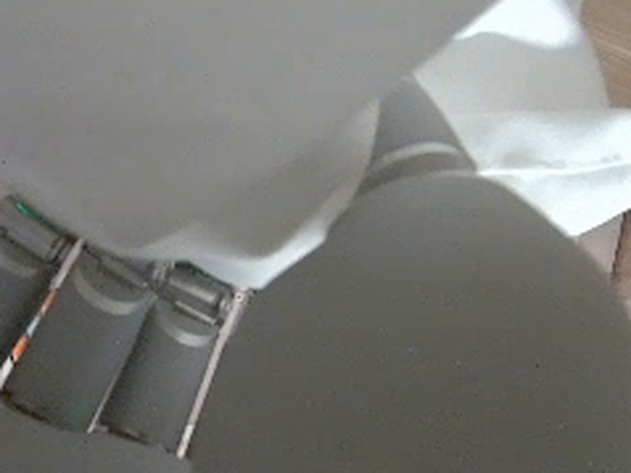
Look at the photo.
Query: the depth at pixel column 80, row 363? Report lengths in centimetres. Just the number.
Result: 9.3
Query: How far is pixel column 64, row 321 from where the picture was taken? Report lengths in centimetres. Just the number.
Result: 9.4
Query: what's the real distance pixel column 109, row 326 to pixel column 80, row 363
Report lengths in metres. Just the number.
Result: 0.008
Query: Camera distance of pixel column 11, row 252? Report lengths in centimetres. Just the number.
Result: 9.4
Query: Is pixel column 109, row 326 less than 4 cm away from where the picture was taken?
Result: Nope.
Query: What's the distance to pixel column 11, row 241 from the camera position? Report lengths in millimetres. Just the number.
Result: 95
